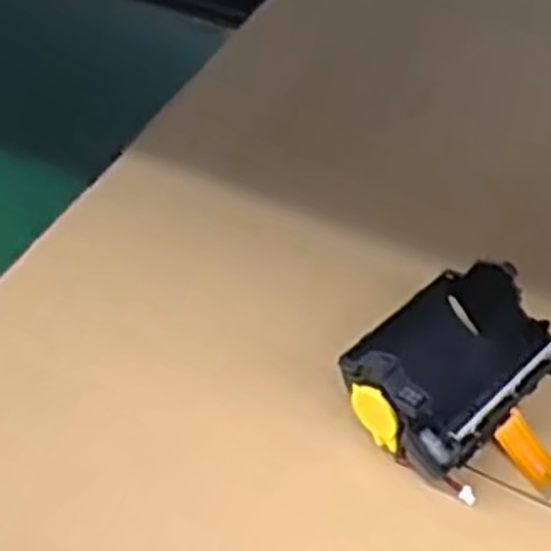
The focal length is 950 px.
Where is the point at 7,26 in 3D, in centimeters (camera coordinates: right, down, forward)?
(-23.0, -21.5, 81.7)

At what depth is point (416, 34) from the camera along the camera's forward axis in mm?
487

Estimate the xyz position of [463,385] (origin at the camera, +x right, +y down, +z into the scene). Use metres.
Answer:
(0.068, 0.040, 0.342)

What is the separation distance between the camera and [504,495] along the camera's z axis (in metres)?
0.32

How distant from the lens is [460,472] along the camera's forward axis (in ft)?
1.06

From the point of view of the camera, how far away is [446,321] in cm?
35.8

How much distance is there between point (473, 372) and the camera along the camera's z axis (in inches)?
13.69

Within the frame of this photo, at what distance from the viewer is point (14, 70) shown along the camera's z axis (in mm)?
842

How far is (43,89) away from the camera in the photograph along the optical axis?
0.87 metres

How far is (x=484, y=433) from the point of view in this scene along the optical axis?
0.31m

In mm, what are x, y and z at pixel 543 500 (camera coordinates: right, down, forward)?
(91, 76, 322)

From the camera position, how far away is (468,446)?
30.8 centimetres
